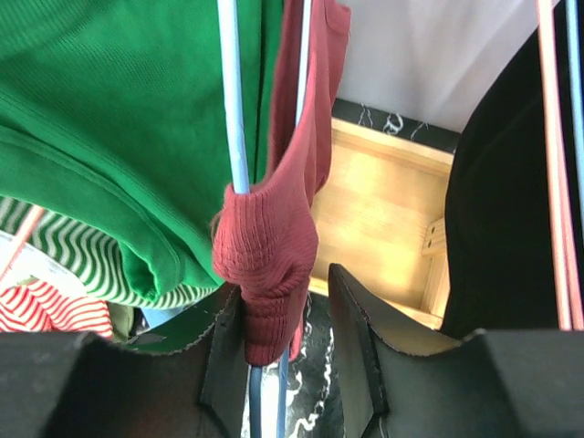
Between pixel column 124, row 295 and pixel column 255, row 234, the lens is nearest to pixel column 255, row 234.
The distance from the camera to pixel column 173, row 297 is 31 cm.
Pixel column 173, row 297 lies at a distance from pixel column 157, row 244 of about 10 cm.
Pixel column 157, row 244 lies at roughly 23 cm from the camera.
